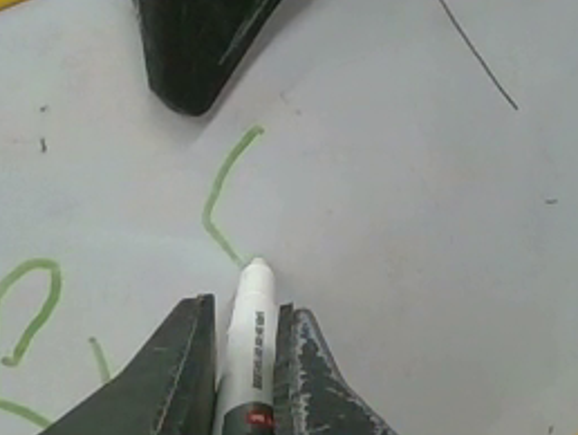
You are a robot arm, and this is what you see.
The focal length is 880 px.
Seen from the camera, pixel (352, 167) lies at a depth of 22 centimeters.
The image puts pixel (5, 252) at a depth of 17 centimeters.
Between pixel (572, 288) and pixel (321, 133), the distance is 12 centimeters.
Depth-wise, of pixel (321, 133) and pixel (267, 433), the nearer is pixel (267, 433).
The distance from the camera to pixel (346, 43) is 21 centimeters.
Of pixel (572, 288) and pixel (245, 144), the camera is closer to pixel (245, 144).
